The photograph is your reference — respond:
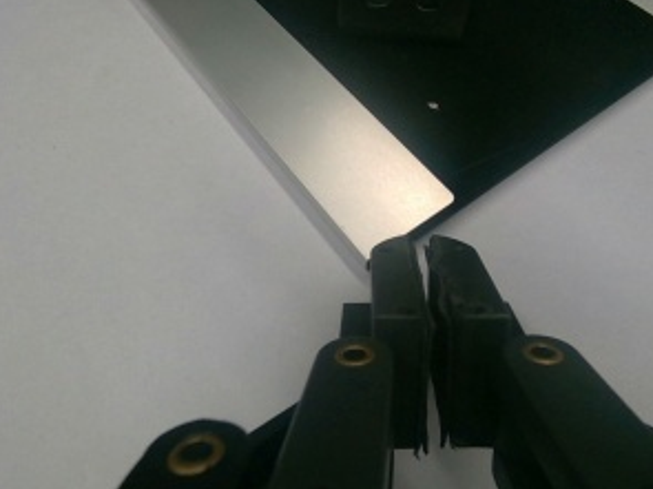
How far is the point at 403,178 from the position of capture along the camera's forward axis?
0.131m

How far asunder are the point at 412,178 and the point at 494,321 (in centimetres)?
6.9

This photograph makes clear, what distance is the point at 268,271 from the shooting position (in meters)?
0.121

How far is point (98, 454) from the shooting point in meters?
0.105

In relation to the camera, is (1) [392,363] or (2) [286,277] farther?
(2) [286,277]

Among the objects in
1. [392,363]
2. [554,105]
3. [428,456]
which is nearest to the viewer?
[392,363]

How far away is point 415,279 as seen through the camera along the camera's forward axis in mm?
80

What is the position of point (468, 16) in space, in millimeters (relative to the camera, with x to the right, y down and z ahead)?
(48, -78, 158)

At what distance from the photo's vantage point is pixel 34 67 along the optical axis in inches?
6.35

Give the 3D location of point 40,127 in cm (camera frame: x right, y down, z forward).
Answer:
(-8.2, -3.4, 14.9)

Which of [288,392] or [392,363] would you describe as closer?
[392,363]

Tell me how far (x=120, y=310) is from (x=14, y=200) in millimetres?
47

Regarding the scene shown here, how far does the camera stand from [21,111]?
0.501 ft

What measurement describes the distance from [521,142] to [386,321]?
3.43 inches

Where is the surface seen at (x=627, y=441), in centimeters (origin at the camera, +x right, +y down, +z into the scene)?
(3.3, 2.1, 4.9)

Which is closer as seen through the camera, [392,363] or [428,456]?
[392,363]

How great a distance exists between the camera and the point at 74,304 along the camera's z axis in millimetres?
121

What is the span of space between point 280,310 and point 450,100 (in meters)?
0.081

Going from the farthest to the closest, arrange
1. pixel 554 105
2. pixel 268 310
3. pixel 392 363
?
pixel 554 105 > pixel 268 310 > pixel 392 363

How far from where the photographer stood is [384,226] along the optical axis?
12.4 cm

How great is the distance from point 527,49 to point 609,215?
0.064 meters

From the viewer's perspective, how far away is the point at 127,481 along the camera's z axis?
55mm

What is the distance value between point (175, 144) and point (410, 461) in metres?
0.105
